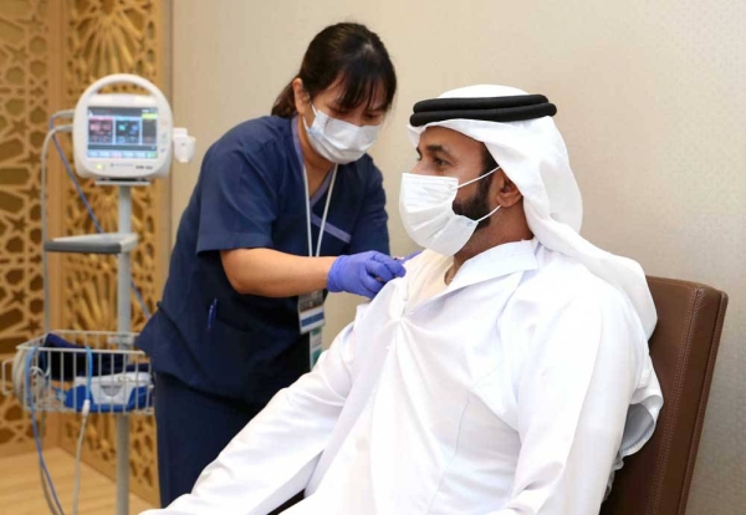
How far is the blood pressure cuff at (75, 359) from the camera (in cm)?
225.6
